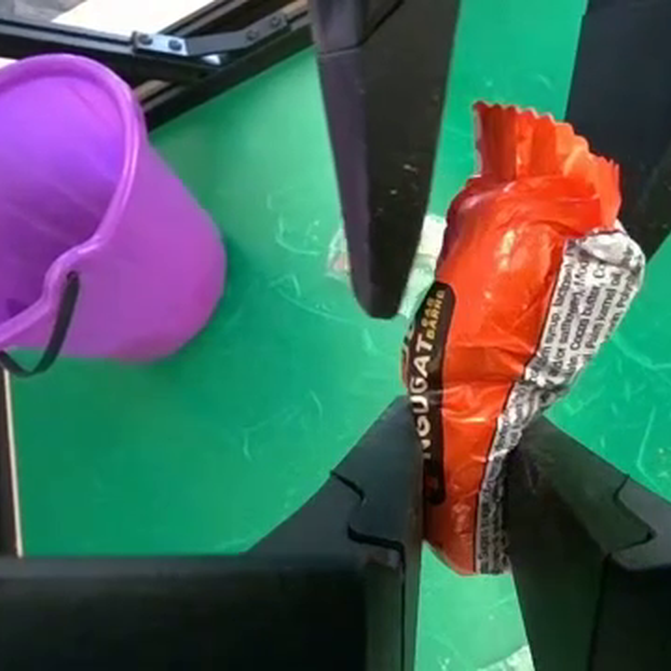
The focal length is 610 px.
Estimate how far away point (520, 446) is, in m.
0.09
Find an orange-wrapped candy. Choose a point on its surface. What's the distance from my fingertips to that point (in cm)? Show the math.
Where the fingertips would meet: at (479, 437), depth ≈ 10.9 cm
Orange-wrapped candy: at (522, 306), depth ≈ 7.9 cm
Forward = object depth - fingertip depth = 7.9 - 10.9 = -3.0 cm
Right of the fingertips ≈ 0.3 cm
Down from the fingertips ≈ -2.2 cm
Total distance = sqrt(forward^2 + right^2 + down^2) = sqrt((-3.0)^2 + 0.3^2 + (-2.2)^2) = 3.7 cm
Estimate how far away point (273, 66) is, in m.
0.46
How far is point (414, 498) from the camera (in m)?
0.07
